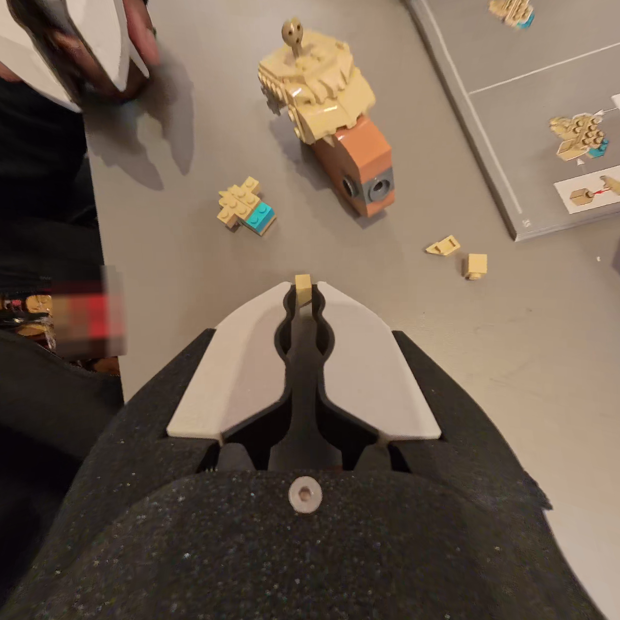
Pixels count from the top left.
Question: Length of the straight line joining the spot at (201,59) and the spot at (584,481)? Use inches. Tell me briefly.
Answer: About 14.0 inches, straight-line.

Question: Between the spot at (584,481) and the spot at (566,71), which is further from where the shot was taken? Tell me briefly.
Answer: The spot at (566,71), by depth.

Question: Depth of the spot at (201,59) from the viewer? Use inches. Answer in a sentence.
Answer: It's about 8.6 inches away.

